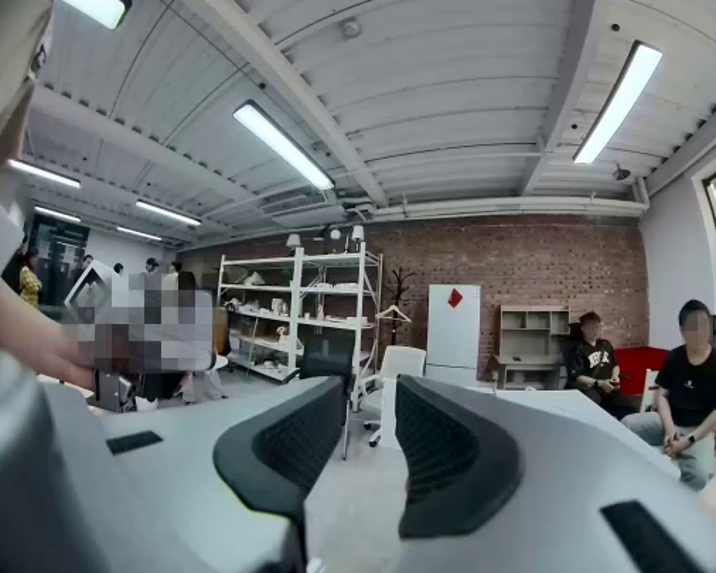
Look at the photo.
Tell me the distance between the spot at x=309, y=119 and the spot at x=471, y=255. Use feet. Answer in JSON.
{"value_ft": 8.1}
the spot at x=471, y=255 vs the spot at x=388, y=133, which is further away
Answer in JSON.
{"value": "spot at x=471, y=255"}
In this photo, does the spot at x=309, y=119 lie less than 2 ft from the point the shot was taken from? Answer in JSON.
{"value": false}
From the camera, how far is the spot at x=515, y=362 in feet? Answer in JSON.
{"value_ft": 6.4}
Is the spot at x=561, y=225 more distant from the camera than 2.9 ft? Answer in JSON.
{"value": true}
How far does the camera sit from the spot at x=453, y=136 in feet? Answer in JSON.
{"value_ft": 5.6}
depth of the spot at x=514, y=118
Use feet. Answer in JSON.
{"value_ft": 4.2}
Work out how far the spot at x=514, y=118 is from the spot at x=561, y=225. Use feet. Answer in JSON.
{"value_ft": 5.7}
